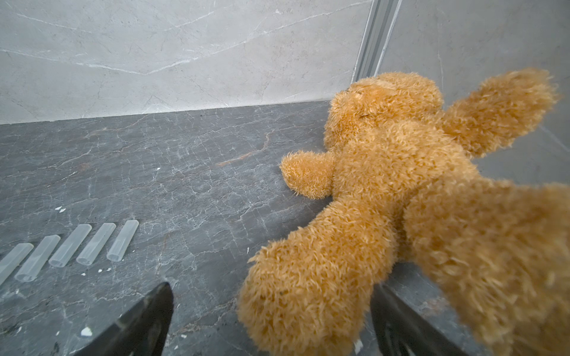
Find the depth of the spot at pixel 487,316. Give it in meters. 0.076
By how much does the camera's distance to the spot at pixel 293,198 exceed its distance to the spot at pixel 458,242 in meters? 0.155
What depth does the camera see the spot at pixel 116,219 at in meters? 0.222
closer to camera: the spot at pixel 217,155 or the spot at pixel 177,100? spot at pixel 217,155
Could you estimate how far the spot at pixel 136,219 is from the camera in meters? 0.222
